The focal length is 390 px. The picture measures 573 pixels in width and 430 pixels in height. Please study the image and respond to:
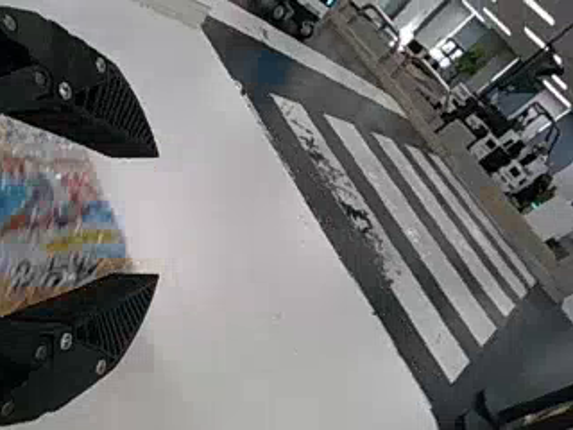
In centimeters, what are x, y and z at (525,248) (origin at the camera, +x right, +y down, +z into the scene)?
(367.6, 51.2, 599.8)

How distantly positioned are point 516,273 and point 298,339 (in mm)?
5276

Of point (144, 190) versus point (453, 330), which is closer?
point (144, 190)

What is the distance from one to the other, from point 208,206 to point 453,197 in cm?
512.4

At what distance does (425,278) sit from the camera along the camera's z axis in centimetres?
276.7

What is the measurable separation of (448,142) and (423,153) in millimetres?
1187

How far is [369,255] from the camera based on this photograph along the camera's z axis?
240.6 cm

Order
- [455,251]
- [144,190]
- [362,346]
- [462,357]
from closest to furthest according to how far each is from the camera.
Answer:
[144,190]
[362,346]
[462,357]
[455,251]

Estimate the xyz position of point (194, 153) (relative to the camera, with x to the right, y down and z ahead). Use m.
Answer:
(-0.117, -0.078, 0.491)

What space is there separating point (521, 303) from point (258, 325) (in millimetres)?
4595

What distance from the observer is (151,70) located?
21.44 inches

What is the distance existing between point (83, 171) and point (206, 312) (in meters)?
0.173

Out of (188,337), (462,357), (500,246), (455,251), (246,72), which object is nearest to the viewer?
(188,337)

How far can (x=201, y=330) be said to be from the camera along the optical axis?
13.33 inches

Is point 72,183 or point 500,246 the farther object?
point 500,246

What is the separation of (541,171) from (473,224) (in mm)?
4883

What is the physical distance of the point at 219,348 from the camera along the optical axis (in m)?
0.340

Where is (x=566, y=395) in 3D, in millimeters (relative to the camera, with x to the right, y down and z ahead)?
(1453, 936, 2023)

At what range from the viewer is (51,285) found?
0.888 ft

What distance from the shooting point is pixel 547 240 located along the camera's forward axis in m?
7.772

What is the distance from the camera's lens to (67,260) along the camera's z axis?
11.45 inches

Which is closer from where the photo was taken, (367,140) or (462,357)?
(462,357)

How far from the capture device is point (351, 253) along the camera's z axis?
89.02 inches
